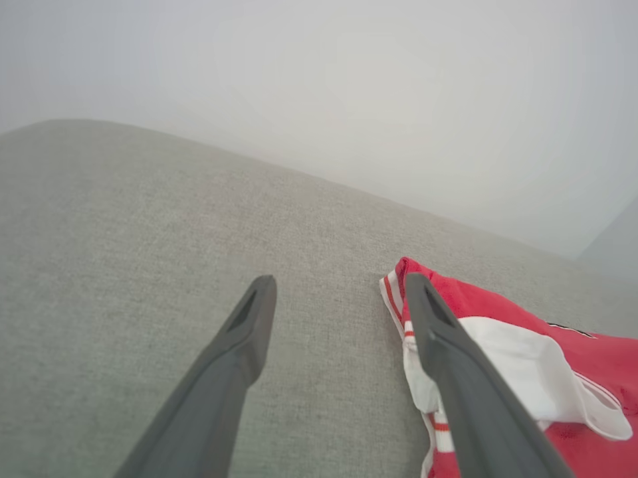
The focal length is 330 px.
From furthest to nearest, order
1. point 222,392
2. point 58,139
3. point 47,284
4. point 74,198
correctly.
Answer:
point 58,139, point 74,198, point 47,284, point 222,392

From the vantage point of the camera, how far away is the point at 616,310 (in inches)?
13.92

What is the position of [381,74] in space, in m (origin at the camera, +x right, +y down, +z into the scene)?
(0.103, -0.268, 0.508)

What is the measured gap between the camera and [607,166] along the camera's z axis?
57.4cm

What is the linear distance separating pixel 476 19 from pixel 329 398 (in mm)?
546

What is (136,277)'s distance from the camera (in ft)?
0.716

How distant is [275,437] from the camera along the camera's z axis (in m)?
0.165

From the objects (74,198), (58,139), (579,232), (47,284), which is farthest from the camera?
(579,232)

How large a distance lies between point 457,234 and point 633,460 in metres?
0.256

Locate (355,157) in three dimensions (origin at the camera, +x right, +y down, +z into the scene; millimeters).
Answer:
(70, -155, 596)

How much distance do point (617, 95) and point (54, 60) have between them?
3.090 ft

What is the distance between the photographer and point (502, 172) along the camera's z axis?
23.51 inches

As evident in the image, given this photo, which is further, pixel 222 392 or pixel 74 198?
pixel 74 198

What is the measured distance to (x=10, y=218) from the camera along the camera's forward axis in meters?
0.237

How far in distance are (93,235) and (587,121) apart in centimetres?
73.4

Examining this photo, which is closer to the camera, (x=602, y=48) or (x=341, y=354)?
(x=341, y=354)

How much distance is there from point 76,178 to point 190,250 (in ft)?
0.446

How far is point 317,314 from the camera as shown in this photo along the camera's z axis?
22.7cm

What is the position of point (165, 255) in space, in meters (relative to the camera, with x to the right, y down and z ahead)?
(-0.108, 0.011, 0.238)

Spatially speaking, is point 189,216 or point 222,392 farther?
point 189,216

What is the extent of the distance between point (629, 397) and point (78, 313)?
36.8cm

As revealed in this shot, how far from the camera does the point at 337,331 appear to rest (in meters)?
0.221

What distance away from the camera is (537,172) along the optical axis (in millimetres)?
592
